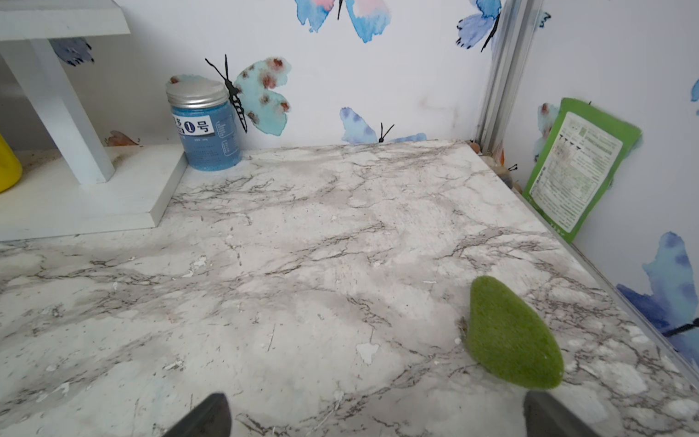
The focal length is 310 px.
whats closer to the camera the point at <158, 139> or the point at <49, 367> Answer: the point at <49, 367>
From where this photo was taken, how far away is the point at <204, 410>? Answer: about 8.6 cm
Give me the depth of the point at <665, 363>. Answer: about 19.7 cm
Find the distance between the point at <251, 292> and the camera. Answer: about 25.1 cm
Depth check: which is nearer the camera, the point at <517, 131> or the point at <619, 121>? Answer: the point at <619, 121>
